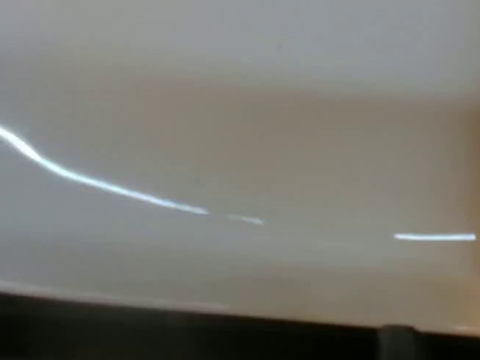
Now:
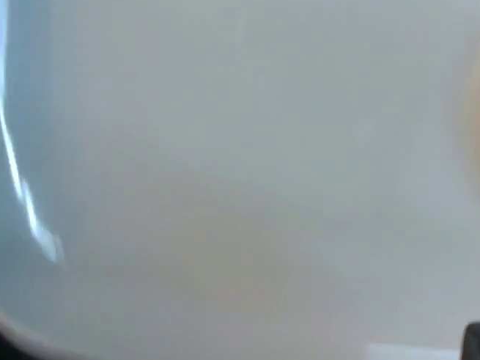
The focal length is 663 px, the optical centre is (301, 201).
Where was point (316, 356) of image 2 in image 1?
[380, 274]
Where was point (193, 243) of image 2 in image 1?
[178, 125]
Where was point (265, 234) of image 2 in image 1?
[284, 99]
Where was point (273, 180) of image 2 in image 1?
[286, 10]
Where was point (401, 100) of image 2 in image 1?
out of view
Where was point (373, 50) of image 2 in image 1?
out of view
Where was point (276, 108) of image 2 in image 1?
out of view
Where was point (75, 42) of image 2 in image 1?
out of view
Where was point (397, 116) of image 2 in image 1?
out of view
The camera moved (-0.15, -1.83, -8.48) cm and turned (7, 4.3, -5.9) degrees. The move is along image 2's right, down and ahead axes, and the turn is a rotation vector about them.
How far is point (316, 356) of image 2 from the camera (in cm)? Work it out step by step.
In image 1: (380, 274)
Lens distortion: small
Without the rotation = (380, 274) rotated by (-7, -4.3, 5.9) degrees = (319, 362)
Disparity in y = 362 − 356 = 6 px, too small to triangulate
Depth by eye ≈ 26.2 cm
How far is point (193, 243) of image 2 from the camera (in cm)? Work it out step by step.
In image 1: (178, 125)
Lens distortion: small
Without the rotation = (178, 125) rotated by (-7, -4.3, 5.9) degrees = (131, 191)
Disparity in x = 131 − 193 = -62 px
Pixels from centre = 131 − 301 = -170 px
Depth = (focal length × move right − pixels from centre × move ahead) / disparity = (663 × (-0.15) − (-170) × (-8.48)) / (-62) = (-99.45 − 1441.6) / (-62) = -1541.05 / (-62) = 24.9 cm
